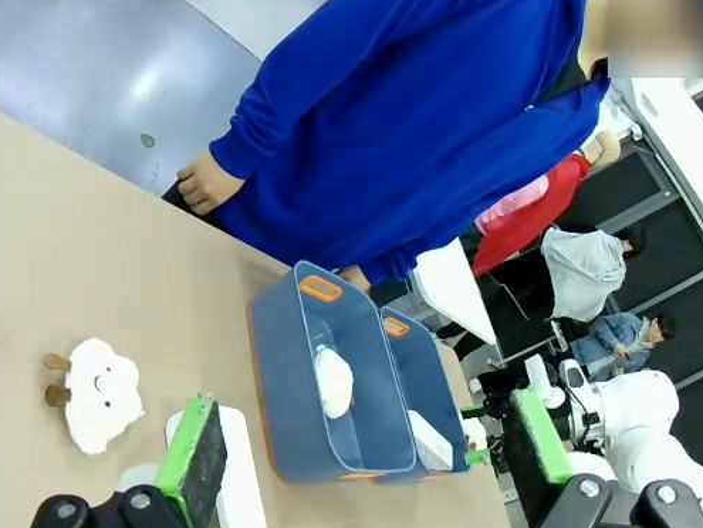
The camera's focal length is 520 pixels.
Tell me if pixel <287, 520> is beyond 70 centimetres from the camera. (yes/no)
No
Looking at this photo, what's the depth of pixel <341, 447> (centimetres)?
Approx. 69.4 centimetres
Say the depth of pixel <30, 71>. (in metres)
Approx. 1.477 metres
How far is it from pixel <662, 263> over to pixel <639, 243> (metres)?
Approx. 1.390 metres
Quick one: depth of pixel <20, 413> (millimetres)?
Approx. 353 millimetres
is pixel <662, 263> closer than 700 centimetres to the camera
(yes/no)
Yes
